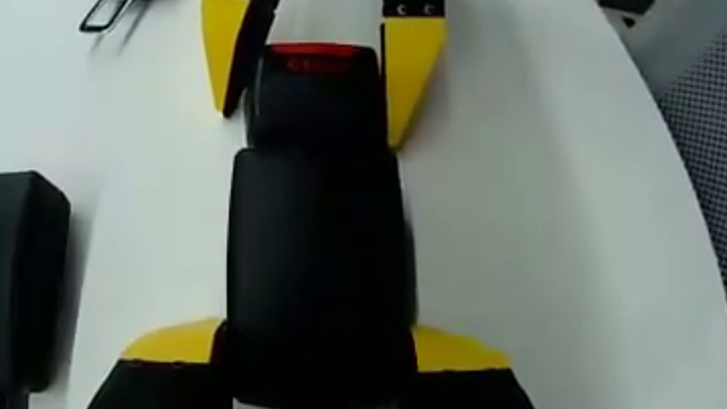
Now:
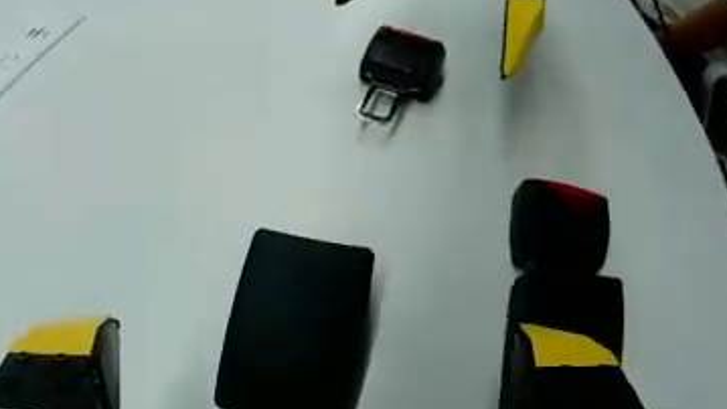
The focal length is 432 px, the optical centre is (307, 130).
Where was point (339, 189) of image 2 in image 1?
[57, 114]
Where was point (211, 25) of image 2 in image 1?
out of view
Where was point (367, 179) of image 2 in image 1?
[86, 95]
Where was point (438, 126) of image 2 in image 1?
[177, 18]
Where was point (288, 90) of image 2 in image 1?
[31, 28]
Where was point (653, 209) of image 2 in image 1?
[486, 55]
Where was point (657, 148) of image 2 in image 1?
out of view
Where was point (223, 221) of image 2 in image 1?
out of view
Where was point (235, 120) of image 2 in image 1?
out of view
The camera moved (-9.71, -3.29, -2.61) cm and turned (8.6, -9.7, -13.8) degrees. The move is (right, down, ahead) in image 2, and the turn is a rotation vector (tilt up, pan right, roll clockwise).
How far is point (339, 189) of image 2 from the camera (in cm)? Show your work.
Match in image 1: (57, 114)
Lens distortion: too large to triangulate
Depth by eye ≈ 21.6 cm
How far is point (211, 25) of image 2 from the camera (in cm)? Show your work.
Match in image 1: out of view, so can't triangulate
Depth by eye ≈ 32.2 cm
